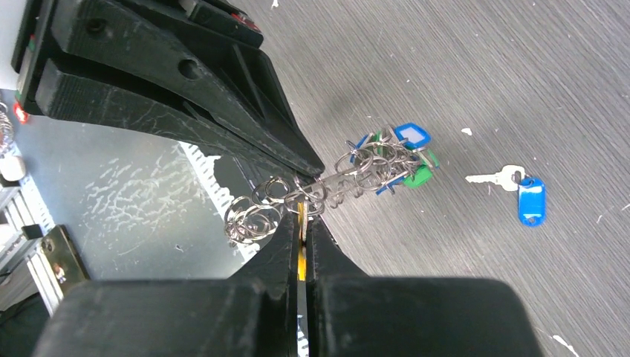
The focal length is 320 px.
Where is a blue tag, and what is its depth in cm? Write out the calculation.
Location: (532, 191)
Endpoints: (532, 177), (532, 226)
Apparent size = 226 - 177 = 49 px
Real size ~ 4.9 cm
Distance = focal length * real size / apparent size = 320 * 4.9 / 49 = 32.0 cm
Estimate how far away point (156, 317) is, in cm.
3.2
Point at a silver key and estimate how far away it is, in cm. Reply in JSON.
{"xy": [501, 178], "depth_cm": 32.5}
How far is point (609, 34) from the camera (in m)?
0.29
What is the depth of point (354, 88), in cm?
37.4
